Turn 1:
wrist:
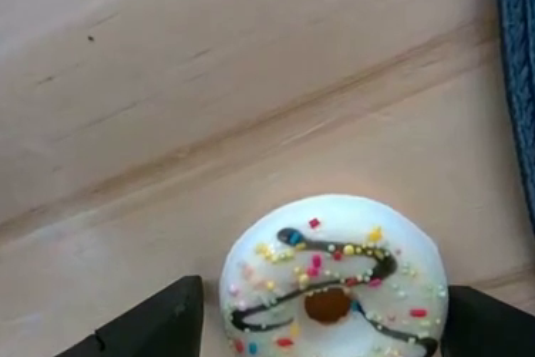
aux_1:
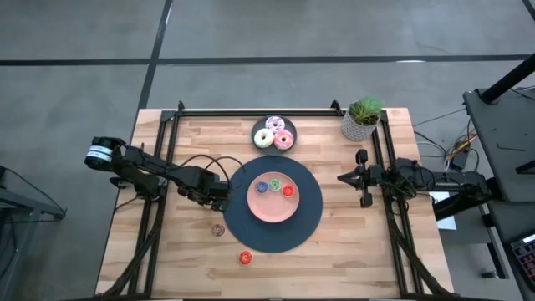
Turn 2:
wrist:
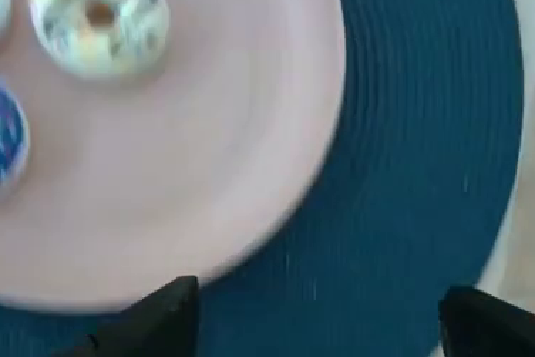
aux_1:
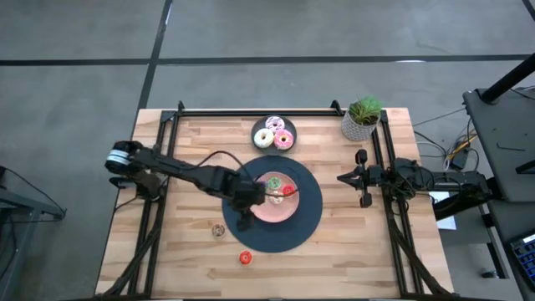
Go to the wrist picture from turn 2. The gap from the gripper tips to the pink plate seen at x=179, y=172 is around 10 centimetres.
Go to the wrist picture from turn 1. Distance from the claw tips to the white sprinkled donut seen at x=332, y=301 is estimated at 1 centimetre.
